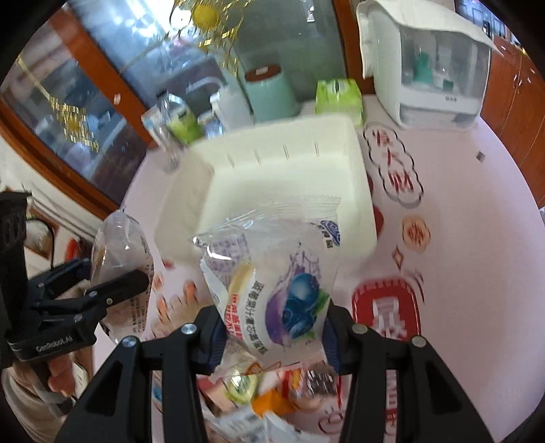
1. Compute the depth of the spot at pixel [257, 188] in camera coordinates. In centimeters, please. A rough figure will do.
about 39 centimeters
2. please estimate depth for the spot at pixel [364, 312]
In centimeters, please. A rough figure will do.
about 24 centimeters
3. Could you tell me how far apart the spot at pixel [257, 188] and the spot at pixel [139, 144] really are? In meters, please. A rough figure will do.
about 1.59 meters
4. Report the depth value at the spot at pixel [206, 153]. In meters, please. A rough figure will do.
about 0.40 meters
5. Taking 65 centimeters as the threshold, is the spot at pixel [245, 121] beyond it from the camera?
no
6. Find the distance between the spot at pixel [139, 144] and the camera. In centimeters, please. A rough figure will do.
about 134 centimeters
